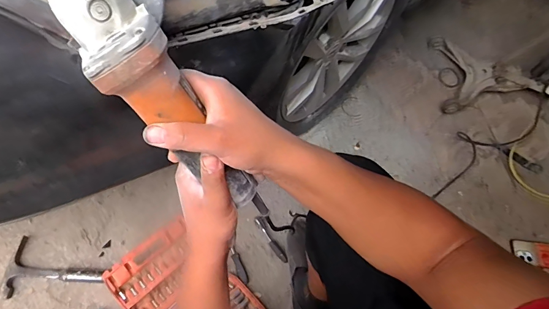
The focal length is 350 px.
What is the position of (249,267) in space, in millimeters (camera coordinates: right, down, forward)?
(-69, 304, 946)

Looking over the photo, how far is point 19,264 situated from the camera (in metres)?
0.838

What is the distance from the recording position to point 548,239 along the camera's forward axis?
3.814 feet

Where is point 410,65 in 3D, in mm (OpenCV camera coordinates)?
(524, -347, 1434)

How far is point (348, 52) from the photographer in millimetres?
1049

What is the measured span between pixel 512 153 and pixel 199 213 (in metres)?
1.282

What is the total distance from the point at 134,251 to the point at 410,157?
900mm

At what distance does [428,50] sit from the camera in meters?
1.440

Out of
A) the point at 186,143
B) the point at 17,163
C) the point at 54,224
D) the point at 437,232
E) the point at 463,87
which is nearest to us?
the point at 186,143

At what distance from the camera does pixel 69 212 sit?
36.71 inches

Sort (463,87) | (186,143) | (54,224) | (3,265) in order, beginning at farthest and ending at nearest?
(463,87) → (54,224) → (3,265) → (186,143)

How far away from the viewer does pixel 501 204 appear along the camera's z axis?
1193 millimetres

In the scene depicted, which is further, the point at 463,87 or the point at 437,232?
the point at 463,87

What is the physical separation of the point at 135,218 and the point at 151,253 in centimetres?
13.4

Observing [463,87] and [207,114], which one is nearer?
[207,114]

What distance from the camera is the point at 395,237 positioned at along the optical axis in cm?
41.1

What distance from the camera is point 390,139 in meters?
1.249

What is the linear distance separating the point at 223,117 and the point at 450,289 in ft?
0.967

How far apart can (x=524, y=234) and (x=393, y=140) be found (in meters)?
0.471

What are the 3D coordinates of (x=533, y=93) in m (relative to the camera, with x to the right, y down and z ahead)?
(0.930, -0.219, 1.373)

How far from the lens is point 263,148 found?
0.344 m

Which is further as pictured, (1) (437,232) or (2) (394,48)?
(2) (394,48)

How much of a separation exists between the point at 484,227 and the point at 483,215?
1.39 inches
